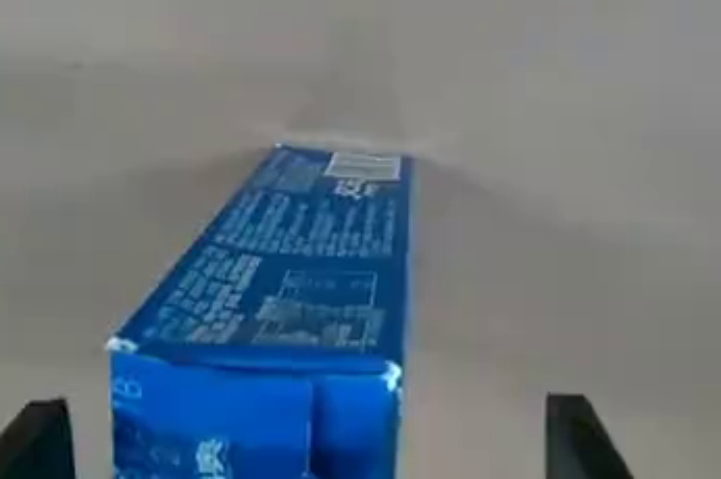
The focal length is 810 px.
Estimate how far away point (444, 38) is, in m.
0.302
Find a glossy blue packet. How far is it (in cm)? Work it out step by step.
Position in the image: (255, 469)
Opposite edges: (110, 378), (402, 386)
Size in the image = √((402 - 110)² + (386 - 378)²) = 292 px
Actual size ≈ 5.1 cm
Distance = focal length × actual size / size in the image = 810 × 5.1 / 292 = 14.1 cm
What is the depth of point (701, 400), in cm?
32.4
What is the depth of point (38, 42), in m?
0.307
